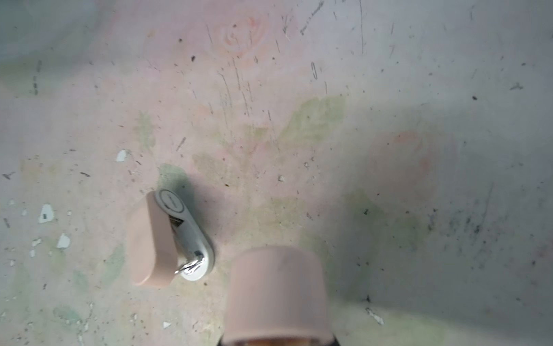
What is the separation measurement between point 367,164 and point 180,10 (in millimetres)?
200

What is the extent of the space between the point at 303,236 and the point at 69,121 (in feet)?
0.821

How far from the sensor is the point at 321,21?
17.5cm

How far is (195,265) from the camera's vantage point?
0.157 m

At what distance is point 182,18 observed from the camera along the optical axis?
0.210 m

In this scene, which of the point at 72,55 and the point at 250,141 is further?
the point at 72,55

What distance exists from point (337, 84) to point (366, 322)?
0.473ft

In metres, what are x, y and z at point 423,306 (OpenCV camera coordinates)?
(0.085, 0.072, 0.128)

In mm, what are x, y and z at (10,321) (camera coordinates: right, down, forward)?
(-258, 135, 210)

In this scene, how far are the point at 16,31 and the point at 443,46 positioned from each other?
0.421 meters

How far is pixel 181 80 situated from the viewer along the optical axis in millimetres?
200

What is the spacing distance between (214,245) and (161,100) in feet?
0.410

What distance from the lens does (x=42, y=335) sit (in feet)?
0.648

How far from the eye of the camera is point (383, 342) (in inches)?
5.10

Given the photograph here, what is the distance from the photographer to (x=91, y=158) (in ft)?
0.700

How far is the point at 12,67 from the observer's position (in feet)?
0.870

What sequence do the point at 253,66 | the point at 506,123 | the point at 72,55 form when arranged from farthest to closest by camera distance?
the point at 72,55, the point at 253,66, the point at 506,123

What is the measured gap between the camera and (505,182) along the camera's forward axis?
0.423 ft

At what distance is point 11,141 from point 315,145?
323mm

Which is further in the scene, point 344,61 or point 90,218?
point 90,218

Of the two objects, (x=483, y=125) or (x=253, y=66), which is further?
(x=253, y=66)

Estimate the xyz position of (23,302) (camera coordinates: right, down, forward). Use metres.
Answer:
(-0.243, 0.116, 0.210)

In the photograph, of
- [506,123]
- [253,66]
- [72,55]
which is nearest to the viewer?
[506,123]
